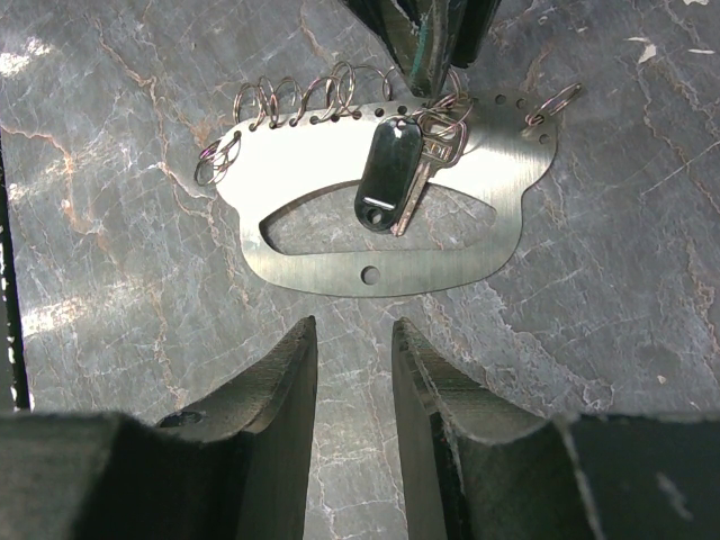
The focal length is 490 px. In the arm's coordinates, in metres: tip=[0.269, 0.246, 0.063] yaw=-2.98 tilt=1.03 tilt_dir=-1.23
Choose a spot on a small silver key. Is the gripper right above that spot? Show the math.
Small silver key: at (442, 132)
Spot straight below the gripper: (393, 326)
Offset right in the picture: about 0.022 m
Offset up in the picture: about 0.081 m
Picture right, in the arm's axes = (cos(yaw), sin(yaw)) = (cos(-2.98), sin(-2.98)) = (-0.987, -0.161)
Picture up, in the arm's axes = (-sin(yaw), cos(yaw)) = (0.161, -0.987)
Move = offset right * picture right + offset up * picture up = 0.022 * (-0.987, -0.161) + 0.081 * (0.161, -0.987) = (-0.009, -0.083) m
Goal = tip + move = (0.269, 0.246) + (-0.009, -0.083) = (0.260, 0.163) m
Distance to move = sqrt((-0.009)^2 + (-0.083)^2) = 0.083 m
Lined up (within 0.02 m)? 0.083 >= 0.02, so no
